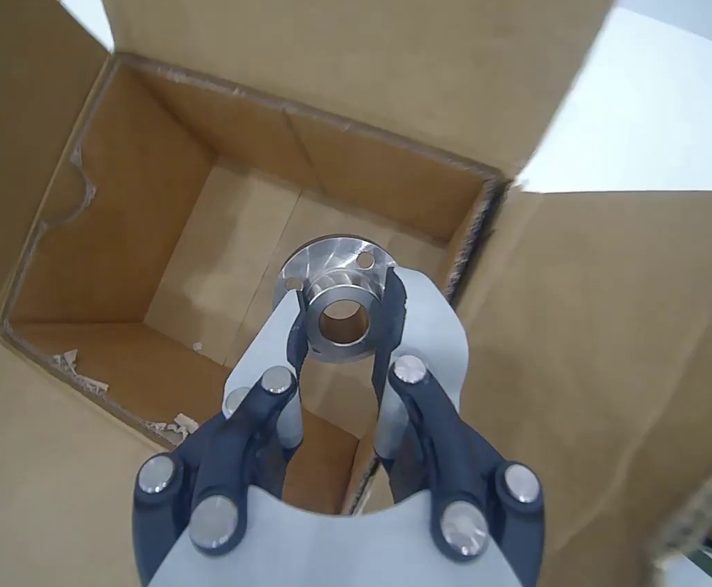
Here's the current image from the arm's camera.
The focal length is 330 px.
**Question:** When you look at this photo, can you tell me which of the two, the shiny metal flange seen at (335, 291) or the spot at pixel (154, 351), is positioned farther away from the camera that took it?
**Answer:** It would be the spot at pixel (154, 351).

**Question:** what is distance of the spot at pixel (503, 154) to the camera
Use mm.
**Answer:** Approximately 175mm.

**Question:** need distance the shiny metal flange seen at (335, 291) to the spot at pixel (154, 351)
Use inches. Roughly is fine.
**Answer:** Around 11in, point to point.

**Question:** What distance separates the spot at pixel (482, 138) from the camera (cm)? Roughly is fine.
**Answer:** 17cm from the camera.

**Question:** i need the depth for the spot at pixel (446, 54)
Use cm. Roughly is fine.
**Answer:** That's 15cm.

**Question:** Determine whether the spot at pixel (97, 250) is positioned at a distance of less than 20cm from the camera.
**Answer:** No.

